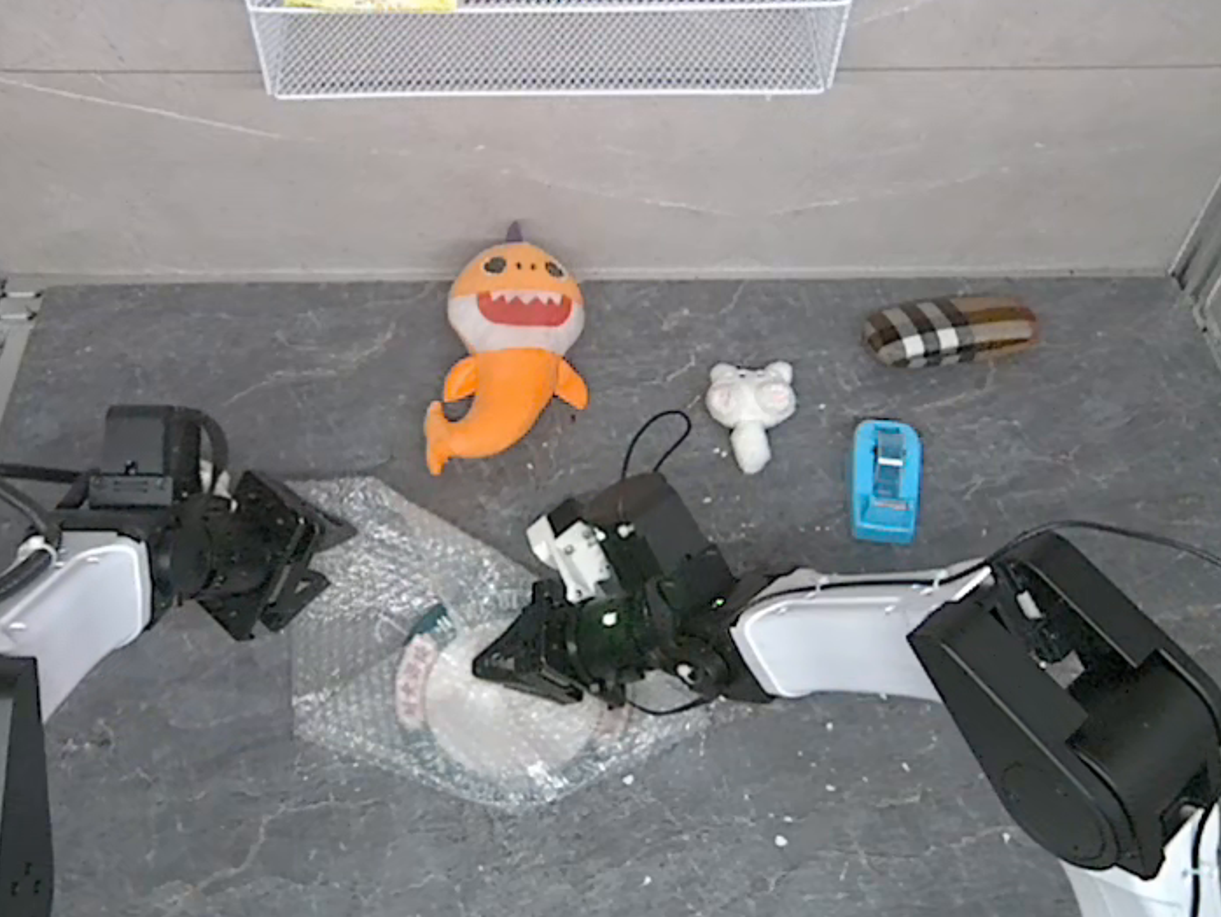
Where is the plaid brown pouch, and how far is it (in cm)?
(947, 329), 114.2 cm
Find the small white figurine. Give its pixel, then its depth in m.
(751, 403), 1.093 m
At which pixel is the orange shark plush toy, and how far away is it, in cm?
(515, 303), 110.0 cm
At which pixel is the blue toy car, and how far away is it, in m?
(891, 473), 1.041 m
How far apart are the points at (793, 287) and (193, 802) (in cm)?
70.8
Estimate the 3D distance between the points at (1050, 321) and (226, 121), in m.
0.782
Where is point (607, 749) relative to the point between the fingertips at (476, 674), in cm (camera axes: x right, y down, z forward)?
9.5, 4.3, -4.8
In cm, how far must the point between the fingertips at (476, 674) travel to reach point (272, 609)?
17.8
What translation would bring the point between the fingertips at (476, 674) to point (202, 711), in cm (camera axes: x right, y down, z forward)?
-20.5, 2.7, -0.1
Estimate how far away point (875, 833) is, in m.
0.894
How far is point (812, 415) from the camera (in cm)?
112.4
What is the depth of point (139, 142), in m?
1.141
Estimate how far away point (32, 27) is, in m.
1.054
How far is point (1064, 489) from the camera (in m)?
1.081
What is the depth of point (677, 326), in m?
1.199
